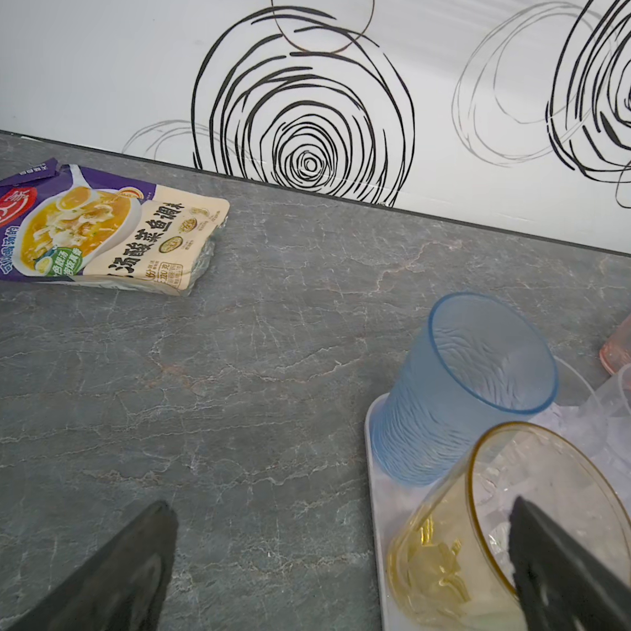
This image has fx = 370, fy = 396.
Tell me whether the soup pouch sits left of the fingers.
yes

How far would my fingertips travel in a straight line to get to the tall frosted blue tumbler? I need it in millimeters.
132

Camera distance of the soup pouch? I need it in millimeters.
358

